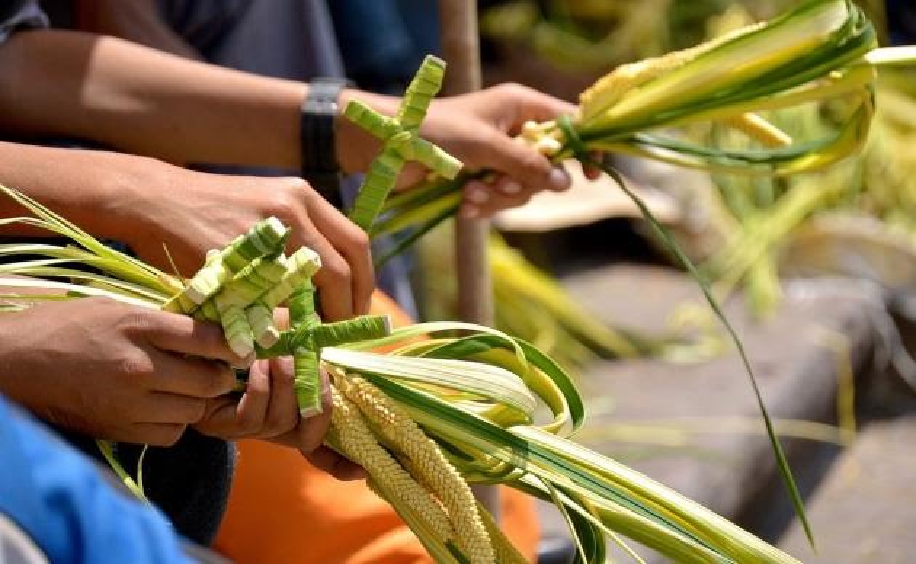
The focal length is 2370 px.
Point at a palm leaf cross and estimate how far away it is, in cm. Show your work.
Position in the image: (399, 141)
Edge pixels: (362, 228), (436, 57)
Apparent size = sqrt((436 - 362)**2 + (228 - 57)**2) = 186 px
Physical size ~ 9.1 cm
Distance from the camera = focal length * physical size / apparent size = 2370 * 9.1 / 186 = 116.0 cm
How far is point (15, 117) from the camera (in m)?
1.269
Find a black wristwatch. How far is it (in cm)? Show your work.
Position in the image: (322, 137)
Edge pixels: (320, 77), (324, 198)
Apparent size = sqrt((324 - 320)**2 + (198 - 77)**2) = 121 px
Physical size ~ 6.6 cm
Distance from the camera = focal length * physical size / apparent size = 2370 * 6.6 / 121 = 129.3 cm
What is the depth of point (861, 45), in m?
1.208
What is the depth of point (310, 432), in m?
1.059
